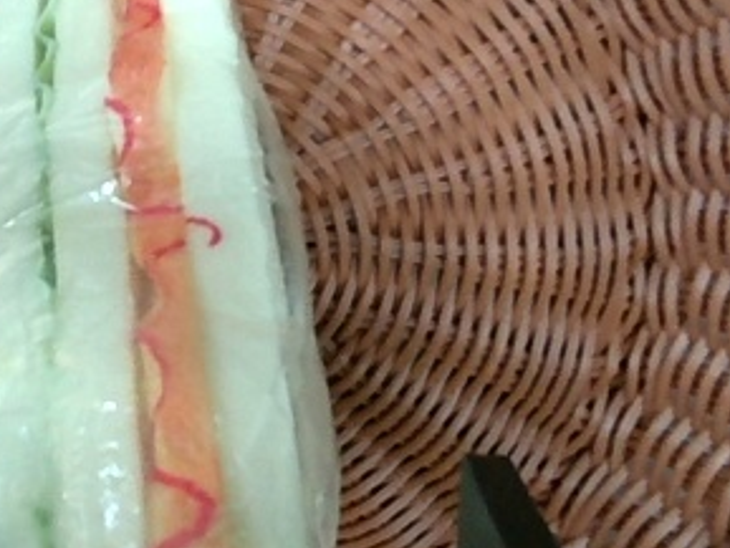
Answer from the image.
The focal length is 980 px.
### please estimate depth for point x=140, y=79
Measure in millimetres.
I'd estimate 159 millimetres.

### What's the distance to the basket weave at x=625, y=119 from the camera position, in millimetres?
I'd say 238 millimetres.

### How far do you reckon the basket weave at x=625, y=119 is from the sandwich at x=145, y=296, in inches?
Around 5.4 inches.

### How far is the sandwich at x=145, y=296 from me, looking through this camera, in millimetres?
Roughly 145 millimetres.

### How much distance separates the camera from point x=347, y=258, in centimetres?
I'd say 24.3 centimetres.

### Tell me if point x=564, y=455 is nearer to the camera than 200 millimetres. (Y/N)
N

